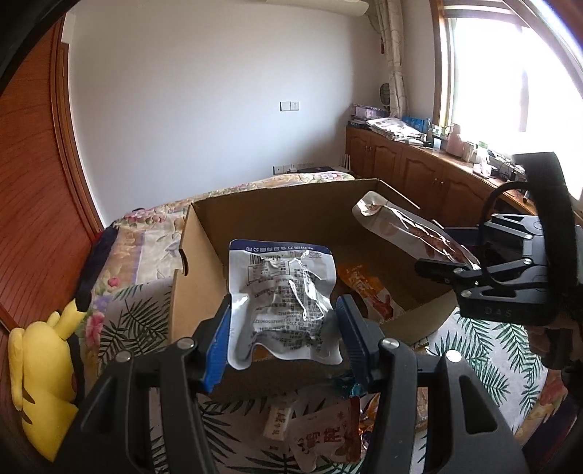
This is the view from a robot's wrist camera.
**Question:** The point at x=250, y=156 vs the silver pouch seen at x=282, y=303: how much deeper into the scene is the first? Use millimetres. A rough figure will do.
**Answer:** 1759mm

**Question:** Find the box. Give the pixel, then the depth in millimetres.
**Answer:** x=204, y=277, 253mm

